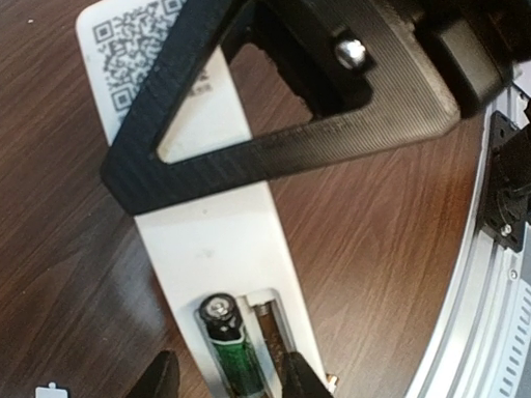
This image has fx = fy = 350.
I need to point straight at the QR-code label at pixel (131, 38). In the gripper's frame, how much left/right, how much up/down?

left: 2.6 centimeters, up: 8.7 centimeters

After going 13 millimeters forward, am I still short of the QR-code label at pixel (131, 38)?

yes

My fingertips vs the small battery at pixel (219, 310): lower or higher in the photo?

lower

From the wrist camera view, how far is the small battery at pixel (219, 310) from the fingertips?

2.3 centimeters

